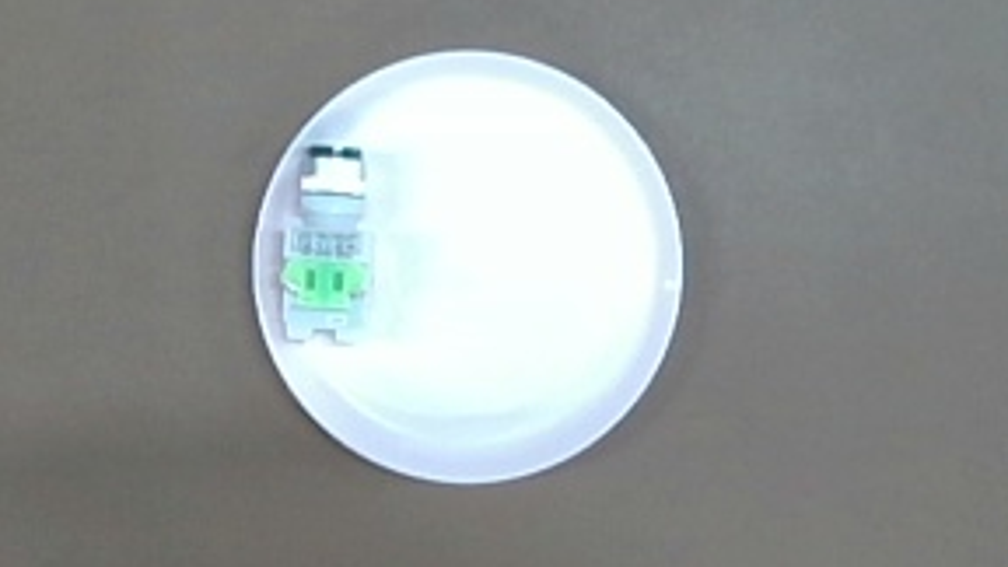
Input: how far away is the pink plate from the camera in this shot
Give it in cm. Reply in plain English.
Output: Close to 59.1 centimeters.
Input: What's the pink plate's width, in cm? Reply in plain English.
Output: I'd put it at 18.4 centimeters.
